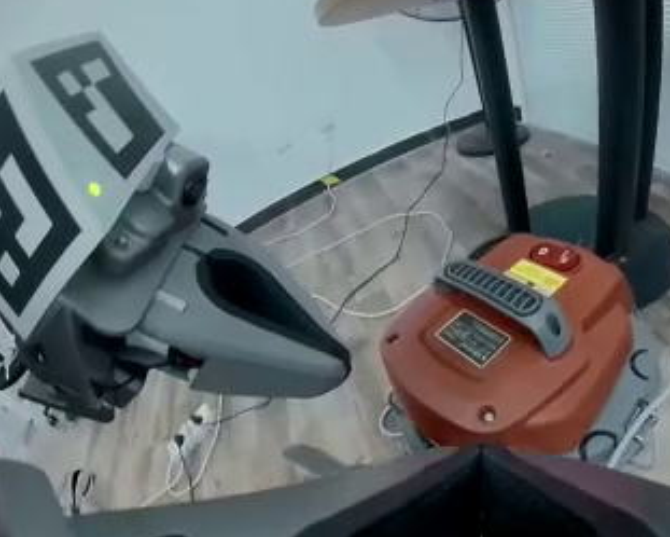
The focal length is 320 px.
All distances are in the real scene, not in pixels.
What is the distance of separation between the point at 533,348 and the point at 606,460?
0.13 m

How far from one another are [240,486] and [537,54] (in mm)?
2116

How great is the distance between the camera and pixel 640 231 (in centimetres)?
66.1

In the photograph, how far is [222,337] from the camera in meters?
0.14

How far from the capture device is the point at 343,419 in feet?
2.57

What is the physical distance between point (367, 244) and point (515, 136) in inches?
28.48

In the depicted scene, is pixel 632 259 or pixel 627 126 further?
pixel 632 259

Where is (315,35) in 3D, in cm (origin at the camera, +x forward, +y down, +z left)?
(156.2, -116.6, 18.6)

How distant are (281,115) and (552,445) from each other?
6.194 ft

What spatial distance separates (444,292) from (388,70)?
5.848 feet

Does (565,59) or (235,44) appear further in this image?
(235,44)

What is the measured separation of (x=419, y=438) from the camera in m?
0.31

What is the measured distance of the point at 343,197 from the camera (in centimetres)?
179.6

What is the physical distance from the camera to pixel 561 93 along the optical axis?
4.041 feet

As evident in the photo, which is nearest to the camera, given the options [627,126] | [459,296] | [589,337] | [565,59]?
[589,337]

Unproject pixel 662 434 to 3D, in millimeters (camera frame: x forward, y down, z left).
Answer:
(339, 321, -564)

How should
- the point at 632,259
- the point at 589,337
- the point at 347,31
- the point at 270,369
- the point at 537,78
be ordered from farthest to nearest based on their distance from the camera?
1. the point at 347,31
2. the point at 537,78
3. the point at 632,259
4. the point at 589,337
5. the point at 270,369

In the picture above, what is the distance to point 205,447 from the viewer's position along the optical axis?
3.094ft

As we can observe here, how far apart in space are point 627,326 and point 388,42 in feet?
6.21

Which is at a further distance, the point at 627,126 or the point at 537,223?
the point at 537,223

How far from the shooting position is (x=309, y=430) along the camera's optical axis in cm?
81.5

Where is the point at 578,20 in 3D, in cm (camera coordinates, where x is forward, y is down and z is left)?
(91.1, -109.8, -88.3)

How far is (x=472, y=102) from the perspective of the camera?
1832 millimetres
